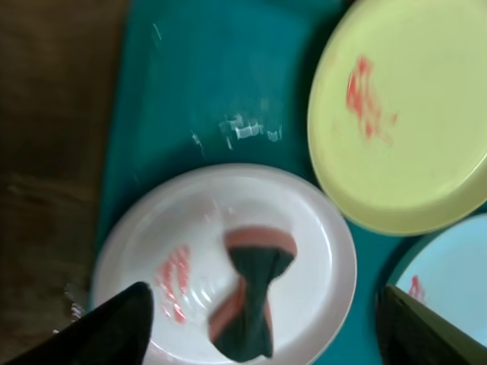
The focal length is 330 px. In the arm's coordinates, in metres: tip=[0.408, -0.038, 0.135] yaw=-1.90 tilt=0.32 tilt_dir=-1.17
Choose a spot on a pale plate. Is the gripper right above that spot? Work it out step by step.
Pale plate: pixel (436, 71)
Going straight down, the gripper lands at: (215, 185)
Error right in the picture: about 0.164 m
Error up in the picture: about 0.078 m
Picture right, in the arm's axes = (cos(yaw), sin(yaw)) = (cos(-1.90), sin(-1.90)) = (-0.323, -0.946)
Picture up, in the arm's axes = (-sin(yaw), cos(yaw)) = (0.946, -0.323)
Move = error right * picture right + error up * picture up = 0.164 * (-0.323, -0.946) + 0.078 * (0.946, -0.323) = (0.021, -0.180) m
Goal = tip + move = (0.408, -0.038) + (0.021, -0.180) = (0.429, -0.218) m
Length of the move = sqrt(0.021^2 + (-0.180)^2) = 0.181 m
Lined up (within 0.02 m)? 0.181 >= 0.02, so no
